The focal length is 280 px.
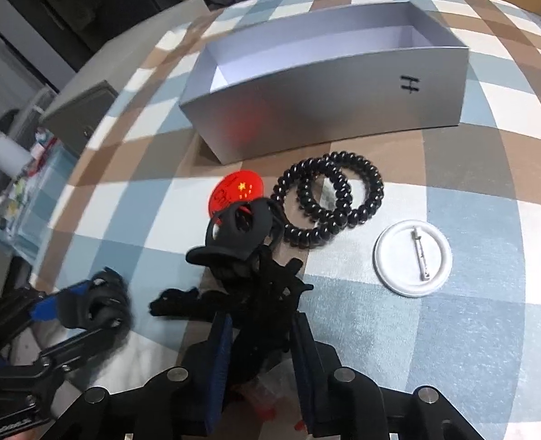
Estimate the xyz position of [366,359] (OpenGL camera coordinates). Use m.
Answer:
(0.047, -0.065, -0.115)

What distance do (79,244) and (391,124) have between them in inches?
11.74

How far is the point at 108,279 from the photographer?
0.161 m

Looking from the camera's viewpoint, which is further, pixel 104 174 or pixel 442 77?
pixel 104 174

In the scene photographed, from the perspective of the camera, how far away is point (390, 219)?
147mm

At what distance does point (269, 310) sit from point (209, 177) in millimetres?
121

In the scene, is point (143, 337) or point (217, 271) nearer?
point (217, 271)

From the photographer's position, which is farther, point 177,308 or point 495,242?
point 177,308

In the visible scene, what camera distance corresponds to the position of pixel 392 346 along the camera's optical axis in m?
0.114

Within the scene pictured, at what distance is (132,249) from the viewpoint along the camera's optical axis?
20.5 cm

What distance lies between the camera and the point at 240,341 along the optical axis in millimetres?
127

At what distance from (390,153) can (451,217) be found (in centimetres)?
5.7

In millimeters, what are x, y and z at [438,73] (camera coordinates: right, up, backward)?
(99, 89, -128)

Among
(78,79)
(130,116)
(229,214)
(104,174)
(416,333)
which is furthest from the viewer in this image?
(78,79)

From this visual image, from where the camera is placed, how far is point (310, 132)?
0.590 ft

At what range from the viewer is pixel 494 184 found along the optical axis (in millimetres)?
132

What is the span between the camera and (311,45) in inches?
8.18

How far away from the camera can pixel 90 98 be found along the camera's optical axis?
0.420m

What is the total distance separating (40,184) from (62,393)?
741 mm

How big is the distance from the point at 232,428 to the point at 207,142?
7.11 inches

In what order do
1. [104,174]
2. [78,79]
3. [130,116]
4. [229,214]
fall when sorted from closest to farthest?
[229,214], [104,174], [130,116], [78,79]

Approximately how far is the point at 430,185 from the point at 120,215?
0.248 meters

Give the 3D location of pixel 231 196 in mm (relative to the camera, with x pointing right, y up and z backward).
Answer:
(-25, 16, -183)
